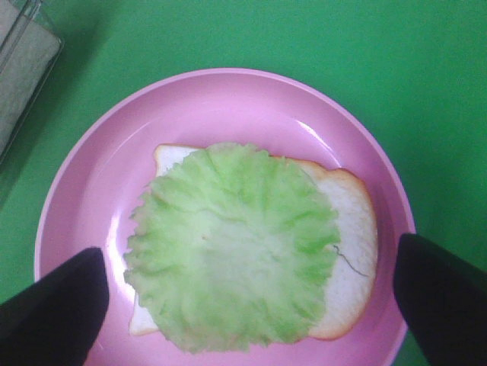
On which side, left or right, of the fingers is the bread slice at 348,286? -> Right.
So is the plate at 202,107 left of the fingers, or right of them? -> Left.
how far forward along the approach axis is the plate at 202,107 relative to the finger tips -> Around 141 millimeters.
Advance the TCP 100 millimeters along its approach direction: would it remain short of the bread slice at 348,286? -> No.
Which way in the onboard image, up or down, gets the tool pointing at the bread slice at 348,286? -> Down.
